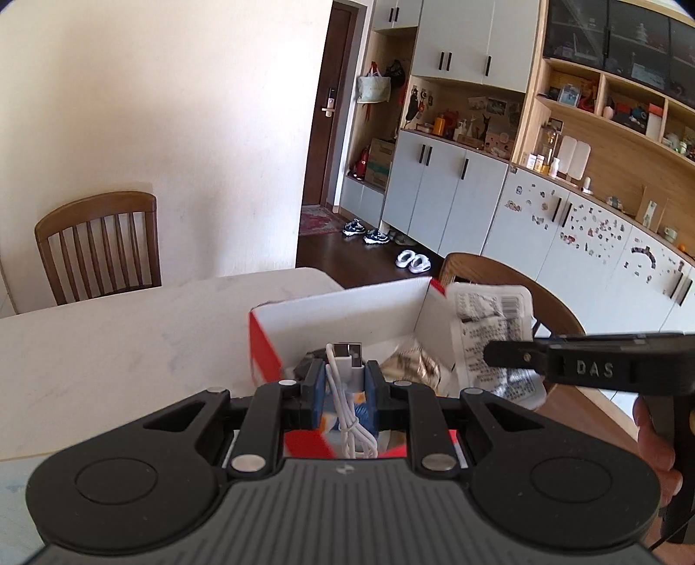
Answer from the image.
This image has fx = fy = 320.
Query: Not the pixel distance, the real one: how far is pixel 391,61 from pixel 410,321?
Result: Around 298.3 centimeters
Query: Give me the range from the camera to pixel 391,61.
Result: Around 249.5 centimeters
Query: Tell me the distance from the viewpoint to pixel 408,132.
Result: Around 223.5 centimeters
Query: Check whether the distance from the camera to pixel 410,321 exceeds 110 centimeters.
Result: No
